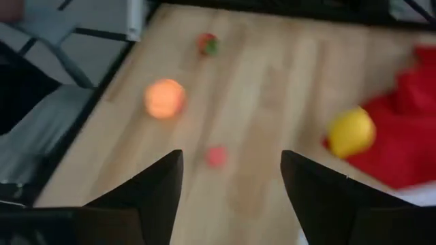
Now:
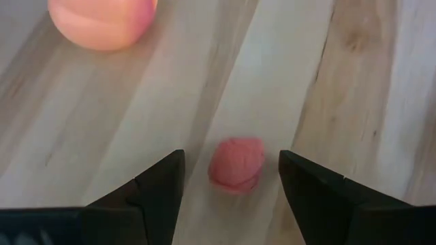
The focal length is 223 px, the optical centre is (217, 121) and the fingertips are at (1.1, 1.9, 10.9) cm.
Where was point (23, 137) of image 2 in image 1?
[133, 156]
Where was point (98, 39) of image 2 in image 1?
[162, 115]
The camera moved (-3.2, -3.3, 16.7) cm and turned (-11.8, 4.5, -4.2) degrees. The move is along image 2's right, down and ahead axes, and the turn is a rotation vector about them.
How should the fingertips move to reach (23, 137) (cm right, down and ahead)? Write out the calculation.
Same point in image 1: (133, 156)
Lens distortion: small
Without the rotation = (133, 156) rotated by (11.8, -4.5, 4.2) degrees = (112, 103)
Disparity in x = 112 − 23 = 89 px
Pixels from centre = 112 − 217 = -105 px
Depth = (focal length × move right − pixels from centre × move ahead) / disparity = (223 × (-3.2) − (-105) × 16.7) / 89 = (-713.6 − (-1753.5)) / 89 = 1039.9 / 89 = 11.7 cm
Right of the camera = (x − centre x) × depth / focal length = (23 − 217) × 11.7 / 223 = -10.2 cm
Down from the camera = (y − centre y) × depth / focal length = (137 − 121) × 11.7 / 223 = 0.8 cm
Offset = (right, down, depth) − fingertips = (-10.2, 0.8, 11.7) − (1.1, 1.9, 10.9) = (-11.3, -1.1, 0.8) cm
Would closing now pinch that exact spot? no
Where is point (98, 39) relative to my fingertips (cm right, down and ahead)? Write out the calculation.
Same point in image 1: (162, 115)
Lens distortion: too large to triangulate
Depth ≈ 11.2 cm
Right of the camera = (x − centre x) × depth / focal length = (98 − 217) × 11.2 / 223 = -6.0 cm
Down from the camera = (y − centre y) × depth / focal length = (39 − 121) × 11.2 / 223 = -4.1 cm
Offset = (right, down, depth) − fingertips = (-6.0, -4.1, 11.2) − (1.1, 1.9, 10.9) = (-7.1, -6.0, 0.3) cm
Would closing now pinch that exact spot? no
